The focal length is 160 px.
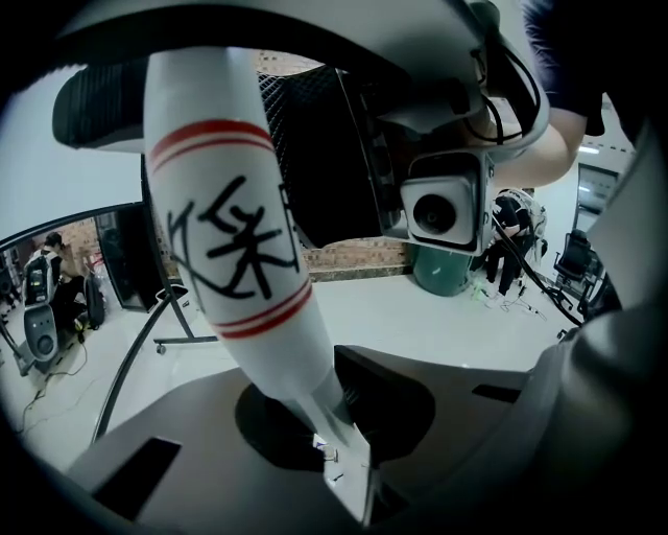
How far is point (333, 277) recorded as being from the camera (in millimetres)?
1549

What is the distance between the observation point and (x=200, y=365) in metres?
0.610

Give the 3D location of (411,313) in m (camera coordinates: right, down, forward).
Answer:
(0.658, 0.422, 1.122)

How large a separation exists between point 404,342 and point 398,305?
39.2 cm

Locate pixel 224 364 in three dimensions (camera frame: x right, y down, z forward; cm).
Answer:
(-54.8, 55.0, 65.7)

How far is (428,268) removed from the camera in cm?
133.1

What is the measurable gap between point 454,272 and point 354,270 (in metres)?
0.951

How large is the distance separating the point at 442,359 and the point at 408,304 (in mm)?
564

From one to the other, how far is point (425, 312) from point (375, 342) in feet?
1.851

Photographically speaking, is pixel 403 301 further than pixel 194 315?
Yes

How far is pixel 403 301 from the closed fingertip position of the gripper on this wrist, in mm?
1376

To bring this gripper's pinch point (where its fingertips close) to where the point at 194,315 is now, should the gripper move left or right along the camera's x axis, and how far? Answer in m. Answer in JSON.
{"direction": "left", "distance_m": 0.976}

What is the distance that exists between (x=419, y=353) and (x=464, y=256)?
0.903m

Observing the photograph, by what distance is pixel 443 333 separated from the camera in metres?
0.908

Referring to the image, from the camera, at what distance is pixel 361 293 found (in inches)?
54.91

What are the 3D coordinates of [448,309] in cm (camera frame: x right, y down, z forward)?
(104.6, 43.0, 114.6)

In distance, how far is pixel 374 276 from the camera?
5.496ft

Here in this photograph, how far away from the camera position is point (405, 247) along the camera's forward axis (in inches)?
65.47

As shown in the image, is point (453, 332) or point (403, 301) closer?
point (453, 332)

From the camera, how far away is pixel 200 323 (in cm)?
87.8

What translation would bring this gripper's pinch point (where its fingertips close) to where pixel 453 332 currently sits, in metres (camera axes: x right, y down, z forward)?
(0.899, 0.471, 0.796)

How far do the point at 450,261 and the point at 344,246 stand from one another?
96.3 cm

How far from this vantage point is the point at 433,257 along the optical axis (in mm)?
1246
